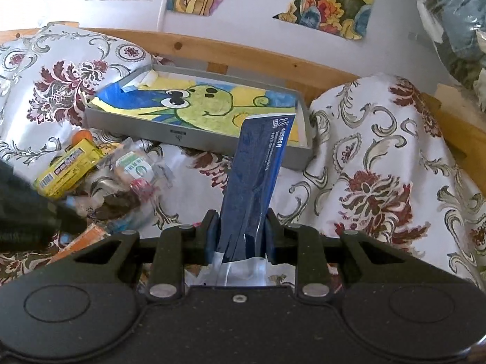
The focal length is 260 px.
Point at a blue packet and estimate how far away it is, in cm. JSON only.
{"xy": [265, 134], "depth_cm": 17.2}
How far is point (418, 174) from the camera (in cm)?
26.1
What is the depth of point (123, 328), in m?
0.04
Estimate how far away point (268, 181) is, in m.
0.14
